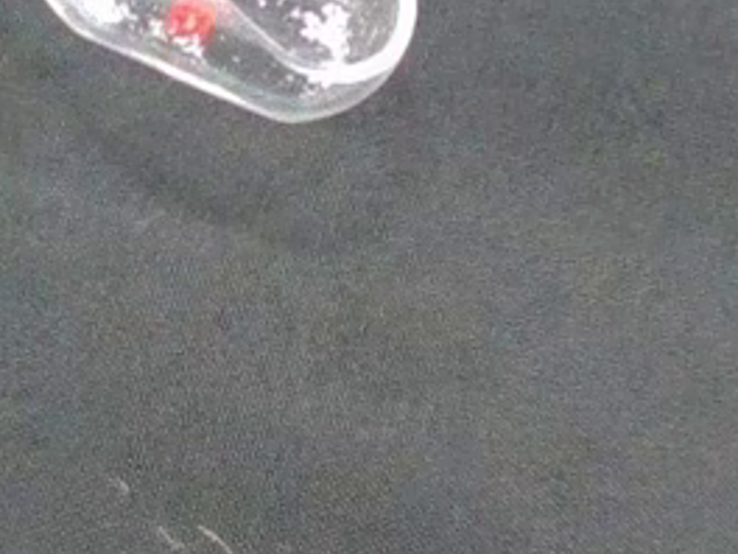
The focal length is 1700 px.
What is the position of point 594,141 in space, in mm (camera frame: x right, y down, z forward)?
(36, -22, 276)

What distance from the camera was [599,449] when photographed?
250 millimetres

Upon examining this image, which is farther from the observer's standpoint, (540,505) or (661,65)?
(661,65)

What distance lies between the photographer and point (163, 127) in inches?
10.20

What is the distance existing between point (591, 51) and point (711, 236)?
3.8 centimetres

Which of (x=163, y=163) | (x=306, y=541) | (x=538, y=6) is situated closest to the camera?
(x=306, y=541)

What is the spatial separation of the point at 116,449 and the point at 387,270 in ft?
0.164

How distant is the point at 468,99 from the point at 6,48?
73 mm

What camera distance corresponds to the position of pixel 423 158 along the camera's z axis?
10.52 inches

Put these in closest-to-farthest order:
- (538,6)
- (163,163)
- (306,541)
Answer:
(306,541) < (163,163) < (538,6)

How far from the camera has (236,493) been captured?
23.4cm

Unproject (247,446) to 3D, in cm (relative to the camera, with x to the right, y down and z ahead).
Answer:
(-1.7, 2.4, 23.8)

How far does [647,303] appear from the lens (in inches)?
10.38

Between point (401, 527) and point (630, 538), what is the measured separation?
0.109 ft

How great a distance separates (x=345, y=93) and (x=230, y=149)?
0.020 metres

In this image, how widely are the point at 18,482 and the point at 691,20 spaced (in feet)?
0.459

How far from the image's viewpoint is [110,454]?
233mm

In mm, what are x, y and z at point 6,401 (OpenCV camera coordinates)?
(-50, 17, 233)

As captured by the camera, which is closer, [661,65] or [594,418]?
[594,418]

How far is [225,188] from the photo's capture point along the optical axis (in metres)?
0.257

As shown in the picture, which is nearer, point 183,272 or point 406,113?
point 183,272

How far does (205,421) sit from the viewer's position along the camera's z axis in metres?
0.239

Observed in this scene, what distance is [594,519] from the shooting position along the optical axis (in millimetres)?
245
